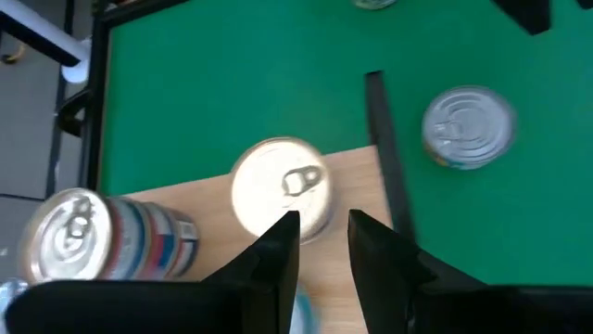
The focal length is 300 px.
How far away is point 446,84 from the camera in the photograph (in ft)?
1.156

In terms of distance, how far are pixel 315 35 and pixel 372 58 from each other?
0.291 feet

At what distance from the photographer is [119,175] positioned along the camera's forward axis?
44.9 centimetres

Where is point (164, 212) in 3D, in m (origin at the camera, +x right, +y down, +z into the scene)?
(-0.134, 0.043, 0.297)

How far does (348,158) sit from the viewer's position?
12.36 inches

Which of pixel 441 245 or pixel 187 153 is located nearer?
pixel 441 245

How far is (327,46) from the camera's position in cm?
40.7

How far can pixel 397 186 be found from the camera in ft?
0.545

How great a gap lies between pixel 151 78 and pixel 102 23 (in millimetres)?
163

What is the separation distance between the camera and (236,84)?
17.01 inches

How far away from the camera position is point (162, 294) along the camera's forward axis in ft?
0.114

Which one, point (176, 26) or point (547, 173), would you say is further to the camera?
point (176, 26)

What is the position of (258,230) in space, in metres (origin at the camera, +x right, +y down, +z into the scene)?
(-0.032, 0.047, 0.235)

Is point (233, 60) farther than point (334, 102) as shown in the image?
Yes

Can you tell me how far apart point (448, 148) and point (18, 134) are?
2360 mm

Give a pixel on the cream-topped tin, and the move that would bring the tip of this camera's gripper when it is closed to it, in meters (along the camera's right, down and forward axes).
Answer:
(281, 186), offset (-0.025, -0.006, 0.132)

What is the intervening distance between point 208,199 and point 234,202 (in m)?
0.113

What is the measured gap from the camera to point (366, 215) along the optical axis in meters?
0.098
